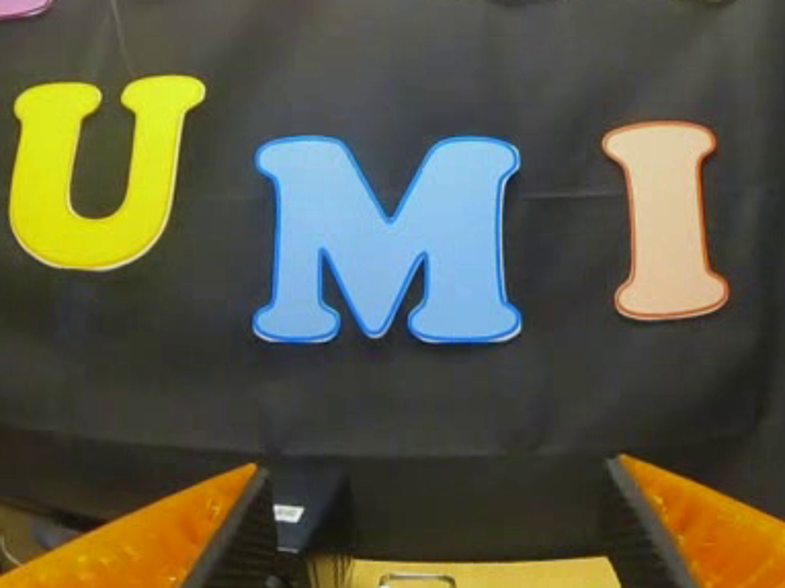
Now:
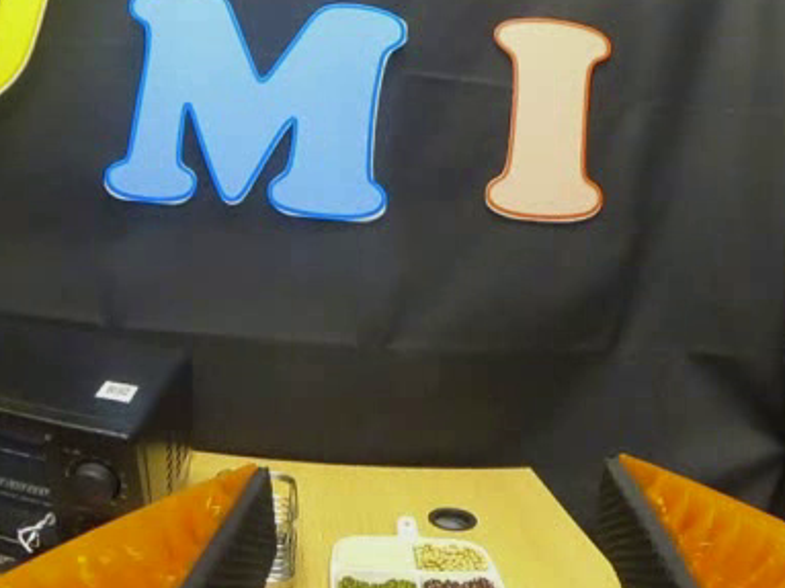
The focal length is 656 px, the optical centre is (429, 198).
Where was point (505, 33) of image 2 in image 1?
[612, 143]
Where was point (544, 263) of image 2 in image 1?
[679, 357]
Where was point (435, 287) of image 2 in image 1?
[579, 393]
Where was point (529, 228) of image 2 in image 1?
[662, 327]
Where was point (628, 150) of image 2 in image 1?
[747, 236]
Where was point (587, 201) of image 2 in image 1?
[714, 293]
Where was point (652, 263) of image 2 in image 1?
[784, 341]
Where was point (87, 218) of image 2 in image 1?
[239, 359]
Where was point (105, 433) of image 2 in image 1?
[277, 549]
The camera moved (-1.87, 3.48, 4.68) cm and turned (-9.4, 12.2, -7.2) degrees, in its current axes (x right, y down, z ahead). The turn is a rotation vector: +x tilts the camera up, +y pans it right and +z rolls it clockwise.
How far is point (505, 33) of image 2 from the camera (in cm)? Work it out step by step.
In image 1: (612, 143)
Lens distortion: too large to triangulate
Depth ~ 83.0 cm
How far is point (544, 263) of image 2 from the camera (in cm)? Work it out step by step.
In image 1: (679, 357)
Lens distortion: too large to triangulate
Depth ~ 82.1 cm
